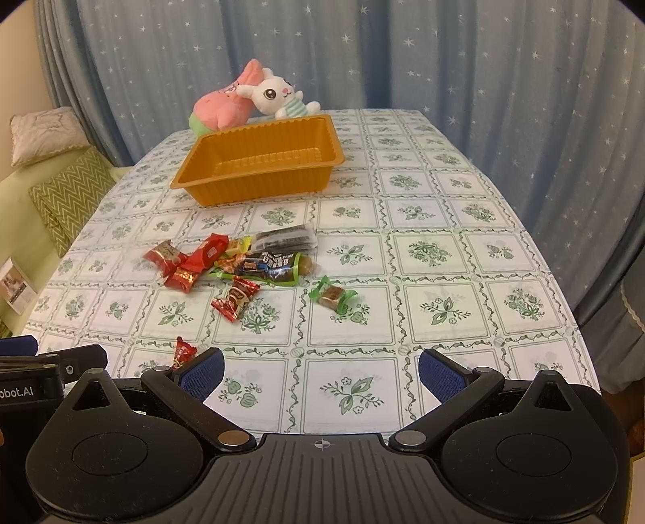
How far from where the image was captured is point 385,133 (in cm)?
63.6

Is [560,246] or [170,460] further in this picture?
[560,246]

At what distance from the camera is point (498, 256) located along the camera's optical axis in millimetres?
344

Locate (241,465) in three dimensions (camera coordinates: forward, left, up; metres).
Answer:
(0.048, 0.015, -0.035)

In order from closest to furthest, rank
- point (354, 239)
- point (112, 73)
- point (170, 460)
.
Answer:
point (170, 460), point (354, 239), point (112, 73)

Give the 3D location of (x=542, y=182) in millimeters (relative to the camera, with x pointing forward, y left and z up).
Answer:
(807, -767, 335)

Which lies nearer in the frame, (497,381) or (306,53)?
(497,381)

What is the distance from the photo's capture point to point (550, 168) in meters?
0.773

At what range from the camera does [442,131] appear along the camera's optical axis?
0.854m

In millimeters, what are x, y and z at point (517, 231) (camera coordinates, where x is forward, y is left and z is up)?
(373, -288, 69)

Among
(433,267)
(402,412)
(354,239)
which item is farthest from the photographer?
(354,239)

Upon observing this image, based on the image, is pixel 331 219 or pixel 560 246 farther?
pixel 560 246

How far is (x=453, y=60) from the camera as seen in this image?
0.669 m

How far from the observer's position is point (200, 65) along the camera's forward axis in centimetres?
82.6

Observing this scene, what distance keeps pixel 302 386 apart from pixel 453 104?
94.0 centimetres

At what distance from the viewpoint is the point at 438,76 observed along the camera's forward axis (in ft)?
2.307

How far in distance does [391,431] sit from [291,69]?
3.305 feet

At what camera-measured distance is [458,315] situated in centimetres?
29.3

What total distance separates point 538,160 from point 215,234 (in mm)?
950

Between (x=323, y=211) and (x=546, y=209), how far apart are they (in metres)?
1.028

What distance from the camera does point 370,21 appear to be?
25.10 inches

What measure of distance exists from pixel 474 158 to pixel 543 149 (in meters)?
0.251

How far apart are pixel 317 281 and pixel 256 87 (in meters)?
0.539
